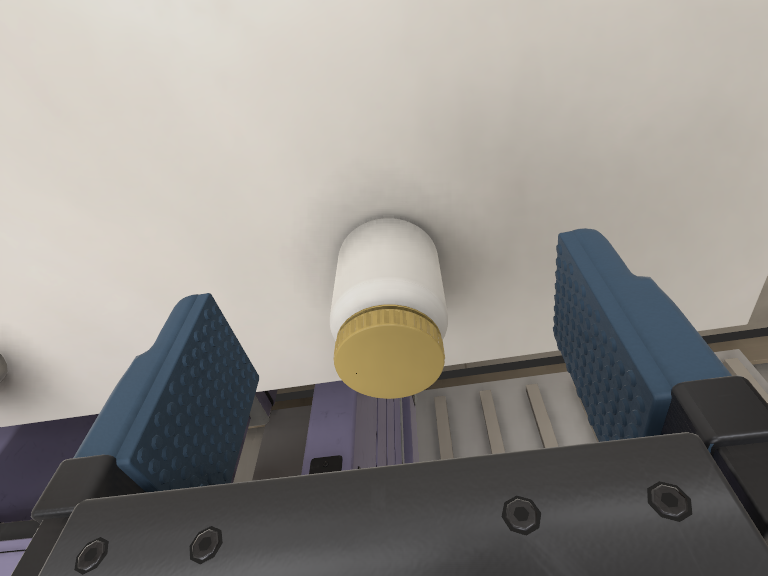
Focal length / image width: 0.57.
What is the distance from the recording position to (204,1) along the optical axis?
0.220m

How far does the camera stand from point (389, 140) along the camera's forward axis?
0.263 m

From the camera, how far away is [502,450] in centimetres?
120.2

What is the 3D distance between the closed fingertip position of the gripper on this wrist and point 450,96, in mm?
167

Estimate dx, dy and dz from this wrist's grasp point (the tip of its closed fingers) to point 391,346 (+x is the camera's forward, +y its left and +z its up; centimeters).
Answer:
(9.8, -0.2, -2.3)

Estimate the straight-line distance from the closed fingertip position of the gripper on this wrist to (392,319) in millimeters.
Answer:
91

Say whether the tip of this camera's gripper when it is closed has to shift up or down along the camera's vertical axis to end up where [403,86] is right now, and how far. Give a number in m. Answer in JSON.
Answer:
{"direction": "up", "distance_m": 0.119}

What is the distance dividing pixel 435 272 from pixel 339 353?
0.258ft

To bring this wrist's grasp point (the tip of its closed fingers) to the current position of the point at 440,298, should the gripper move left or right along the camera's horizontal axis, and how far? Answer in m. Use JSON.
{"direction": "right", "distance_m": 0.030}

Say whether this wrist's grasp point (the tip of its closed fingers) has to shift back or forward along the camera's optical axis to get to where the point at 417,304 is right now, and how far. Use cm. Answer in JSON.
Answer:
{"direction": "forward", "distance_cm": 10.8}

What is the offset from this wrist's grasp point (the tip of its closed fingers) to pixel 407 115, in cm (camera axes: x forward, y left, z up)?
(12.3, -1.2, 10.6)

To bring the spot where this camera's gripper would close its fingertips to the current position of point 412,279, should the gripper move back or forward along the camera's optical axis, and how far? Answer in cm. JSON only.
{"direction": "forward", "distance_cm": 11.2}

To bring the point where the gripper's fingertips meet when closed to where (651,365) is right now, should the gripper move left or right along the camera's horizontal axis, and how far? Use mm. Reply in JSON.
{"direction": "right", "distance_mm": 45}

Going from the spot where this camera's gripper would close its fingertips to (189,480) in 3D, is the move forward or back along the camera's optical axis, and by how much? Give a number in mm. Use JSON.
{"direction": "back", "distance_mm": 29}

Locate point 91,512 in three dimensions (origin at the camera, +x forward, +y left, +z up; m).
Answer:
(0.070, 0.046, -0.035)

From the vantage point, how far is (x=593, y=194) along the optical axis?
285 millimetres

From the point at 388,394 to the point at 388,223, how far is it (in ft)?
0.352

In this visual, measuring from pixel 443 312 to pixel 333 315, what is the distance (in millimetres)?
63

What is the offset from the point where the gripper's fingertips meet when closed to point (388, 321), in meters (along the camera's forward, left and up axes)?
(0.091, -0.001, -0.009)

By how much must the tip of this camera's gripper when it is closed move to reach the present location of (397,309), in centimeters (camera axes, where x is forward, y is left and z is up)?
(9.8, -0.5, -0.3)
